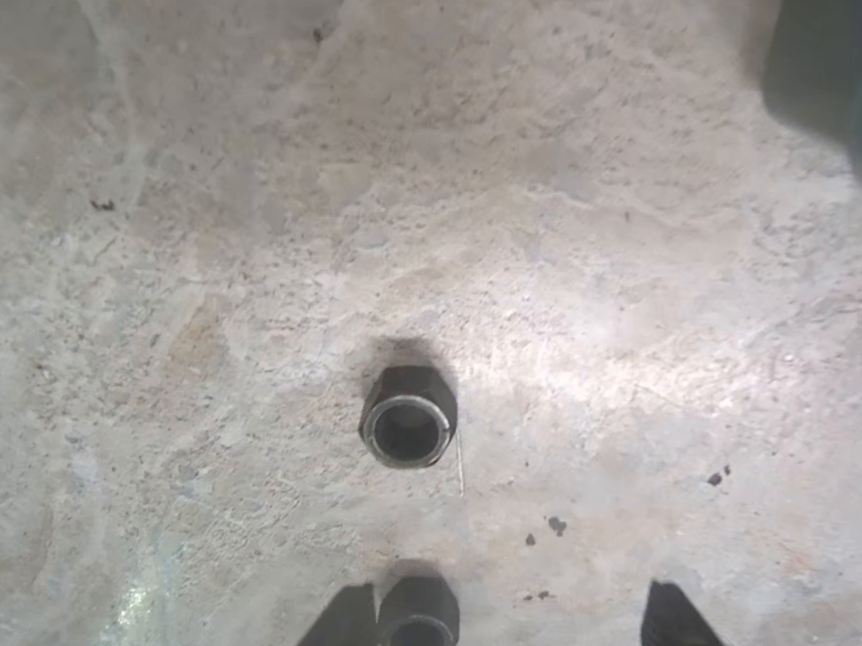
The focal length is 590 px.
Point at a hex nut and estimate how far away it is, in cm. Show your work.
Position in the image: (406, 415)
Edge pixels: (363, 416), (456, 416)
Apparent size = 456 - 363 = 93 px
Physical size: about 2.1 cm
Depth = focal length * physical size / apparent size = 590 * 2.1 / 93 = 13.3 cm
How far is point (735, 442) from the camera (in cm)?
16.2
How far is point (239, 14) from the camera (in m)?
0.115
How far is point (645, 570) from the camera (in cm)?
17.8
